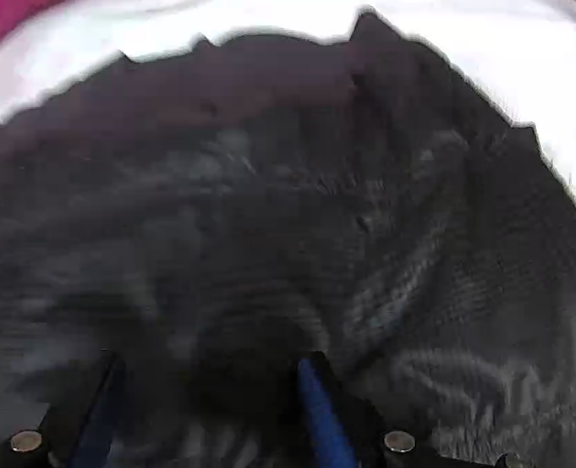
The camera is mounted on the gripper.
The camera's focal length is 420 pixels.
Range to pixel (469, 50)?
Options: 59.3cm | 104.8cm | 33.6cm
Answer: 33.6cm
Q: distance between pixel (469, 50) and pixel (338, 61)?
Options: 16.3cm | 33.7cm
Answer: 16.3cm
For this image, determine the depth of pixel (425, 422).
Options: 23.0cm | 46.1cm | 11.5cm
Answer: 11.5cm
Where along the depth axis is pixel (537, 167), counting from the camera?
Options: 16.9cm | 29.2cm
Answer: 16.9cm
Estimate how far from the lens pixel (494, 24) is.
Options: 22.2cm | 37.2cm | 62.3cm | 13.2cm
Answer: 37.2cm
